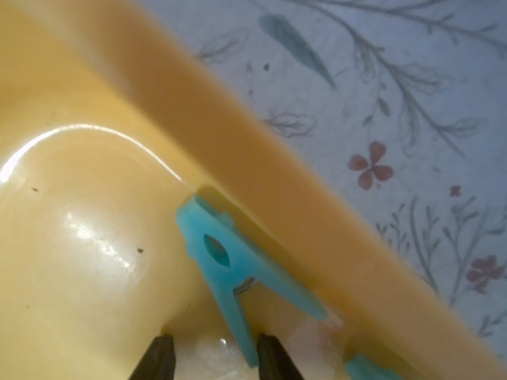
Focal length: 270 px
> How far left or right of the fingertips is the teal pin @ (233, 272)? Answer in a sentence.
The left/right gap between the gripper fingers and the teal pin @ (233, 272) measures 5 millimetres to the right.
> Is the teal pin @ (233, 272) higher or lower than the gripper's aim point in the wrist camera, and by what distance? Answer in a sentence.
The up/down move of the end effector in its own frame that lines it up with the teal pin @ (233, 272) is 35 millimetres up.
